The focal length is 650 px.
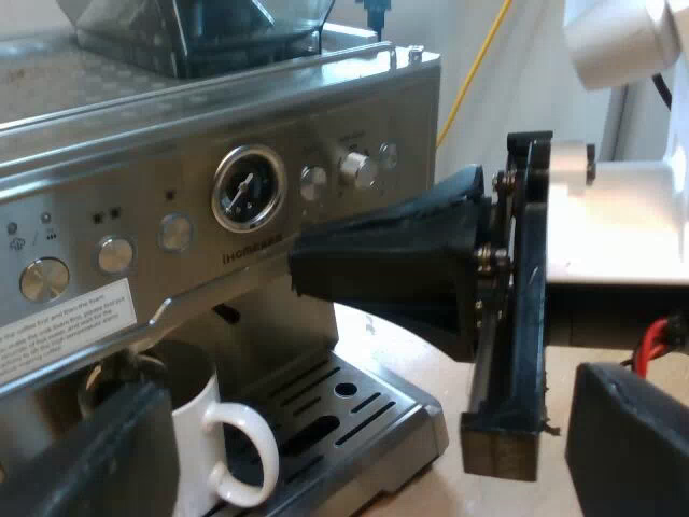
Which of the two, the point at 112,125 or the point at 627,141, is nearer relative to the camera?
the point at 112,125

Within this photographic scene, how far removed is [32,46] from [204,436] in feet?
0.872

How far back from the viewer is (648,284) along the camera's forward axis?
18.0cm

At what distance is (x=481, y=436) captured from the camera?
0.162 m

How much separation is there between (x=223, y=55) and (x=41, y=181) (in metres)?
0.150

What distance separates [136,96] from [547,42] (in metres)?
1.145

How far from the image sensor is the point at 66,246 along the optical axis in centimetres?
26.5

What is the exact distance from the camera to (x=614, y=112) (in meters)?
1.254

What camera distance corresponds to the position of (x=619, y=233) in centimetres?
18.5

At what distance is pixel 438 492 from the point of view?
51.4cm

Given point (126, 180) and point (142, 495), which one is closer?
point (142, 495)

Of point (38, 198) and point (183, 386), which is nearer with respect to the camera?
point (38, 198)

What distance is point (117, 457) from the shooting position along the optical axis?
0.304 ft

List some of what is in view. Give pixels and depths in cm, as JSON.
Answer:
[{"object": "dark bean hopper", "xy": [194, 33], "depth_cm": 35.0}, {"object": "white mug", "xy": [221, 442], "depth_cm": 41.8}, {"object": "espresso machine", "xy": [129, 129], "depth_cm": 27.4}, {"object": "round pressure gauge", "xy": [249, 189], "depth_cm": 32.9}]

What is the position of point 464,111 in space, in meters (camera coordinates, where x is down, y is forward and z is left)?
(-0.364, 1.457, -0.247)

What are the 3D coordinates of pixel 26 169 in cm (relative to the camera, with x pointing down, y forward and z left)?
(-3.9, 24.5, 12.1)

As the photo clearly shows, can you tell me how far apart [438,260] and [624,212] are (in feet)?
0.180

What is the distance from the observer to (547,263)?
18.7cm
